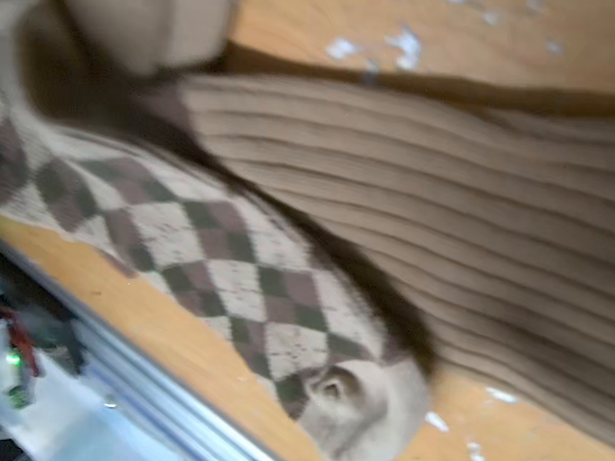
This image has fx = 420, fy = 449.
The z-distance from the camera to the spot at x=32, y=433 is 565 mm.
The real-world distance between the spot at x=422, y=31 and the spot at x=354, y=127 is approximately 25 mm.
The 3D distance between the spot at x=448, y=440 and the spot at x=495, y=443 comes to 16 mm.
The depth at the spot at x=354, y=127 is 102 mm.
For the spot at x=479, y=77 versus the spot at x=262, y=12, the deeper object is the spot at x=262, y=12.
The estimated depth of the spot at x=448, y=440 from the camera is 131 mm.
Looking at the spot at x=495, y=443 and the spot at x=422, y=31, what sits nearer the lens is the spot at x=422, y=31.
